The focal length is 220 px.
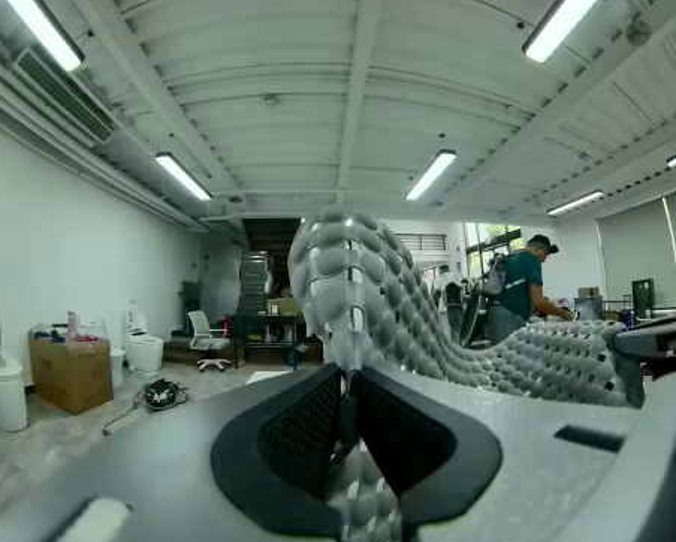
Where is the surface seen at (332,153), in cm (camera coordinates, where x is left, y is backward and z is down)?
(7.8, -256.4, -143.9)

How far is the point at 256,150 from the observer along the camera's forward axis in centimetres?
245.6

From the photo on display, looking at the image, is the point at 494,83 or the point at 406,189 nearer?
the point at 494,83

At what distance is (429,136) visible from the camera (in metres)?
2.161

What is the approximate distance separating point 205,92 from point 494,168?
3.267 metres

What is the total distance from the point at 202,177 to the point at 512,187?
197.71 inches

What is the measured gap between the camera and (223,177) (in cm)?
288.4

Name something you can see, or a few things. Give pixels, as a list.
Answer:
- mat (368,292)

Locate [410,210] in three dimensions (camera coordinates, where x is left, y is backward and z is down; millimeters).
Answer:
(-1438, -4247, -1207)

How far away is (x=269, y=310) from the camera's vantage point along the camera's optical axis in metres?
3.834

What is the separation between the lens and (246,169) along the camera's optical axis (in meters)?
2.895

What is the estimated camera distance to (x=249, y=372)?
320.6 centimetres

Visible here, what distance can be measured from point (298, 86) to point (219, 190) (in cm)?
237.7

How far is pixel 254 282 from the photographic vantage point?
13.681ft

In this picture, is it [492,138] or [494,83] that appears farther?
[492,138]

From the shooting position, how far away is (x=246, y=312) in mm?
4104

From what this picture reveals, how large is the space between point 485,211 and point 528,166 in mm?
1928
